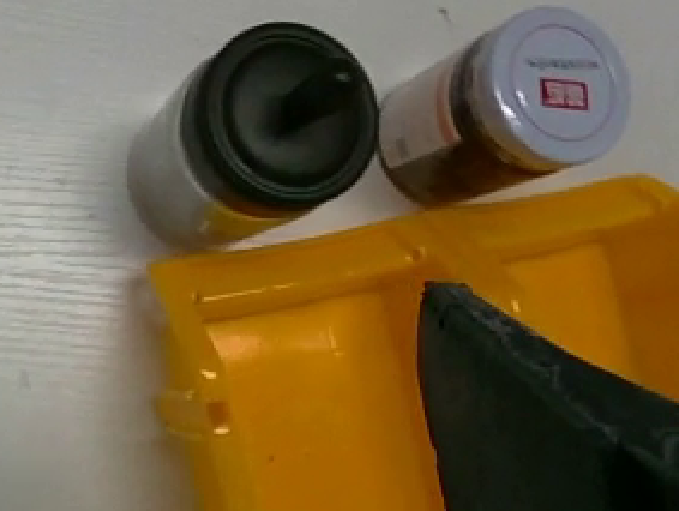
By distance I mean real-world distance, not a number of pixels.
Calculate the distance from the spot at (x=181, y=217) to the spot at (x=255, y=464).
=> 0.11 m
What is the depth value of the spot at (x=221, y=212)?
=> 0.32 m
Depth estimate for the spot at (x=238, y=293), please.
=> 0.36 m
